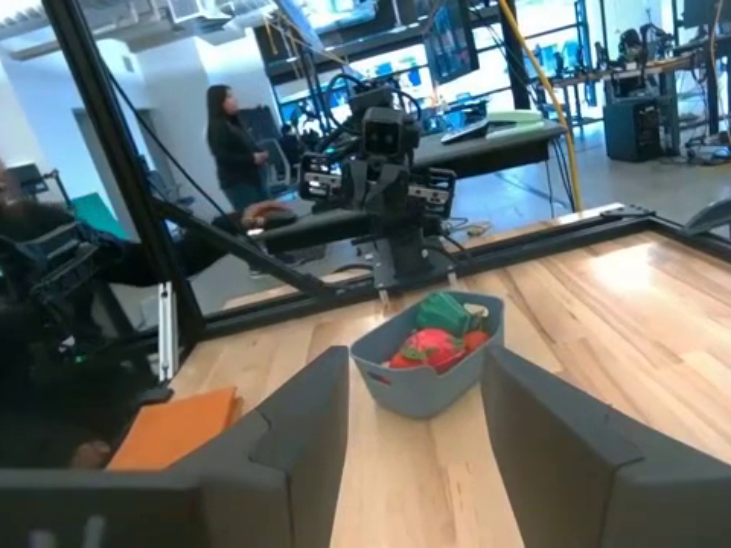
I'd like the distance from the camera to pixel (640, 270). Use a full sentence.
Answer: Pixel (640, 270) sits 61.8 centimeters from the camera.
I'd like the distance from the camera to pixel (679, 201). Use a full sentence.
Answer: Pixel (679, 201) sits 320.2 centimeters from the camera.
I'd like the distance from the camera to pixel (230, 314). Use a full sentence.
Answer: Pixel (230, 314) sits 83.6 centimeters from the camera.
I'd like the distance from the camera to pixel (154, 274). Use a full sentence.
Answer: Pixel (154, 274) sits 78.3 centimeters from the camera.
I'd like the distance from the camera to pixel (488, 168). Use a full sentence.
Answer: Pixel (488, 168) sits 106.7 centimeters from the camera.
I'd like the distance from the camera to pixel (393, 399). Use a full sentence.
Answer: Pixel (393, 399) sits 45.3 centimeters from the camera.
